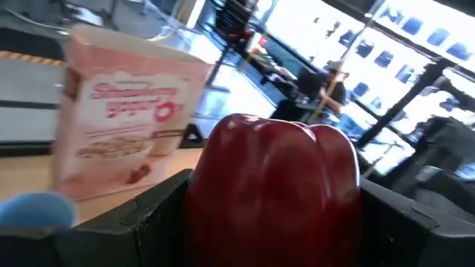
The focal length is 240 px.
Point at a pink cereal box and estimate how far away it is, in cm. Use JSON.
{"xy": [132, 92], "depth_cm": 33.4}
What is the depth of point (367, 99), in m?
3.199
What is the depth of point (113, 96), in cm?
31.9
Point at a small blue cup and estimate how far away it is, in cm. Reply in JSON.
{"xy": [40, 210], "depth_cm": 29.2}
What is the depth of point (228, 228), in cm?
6.9
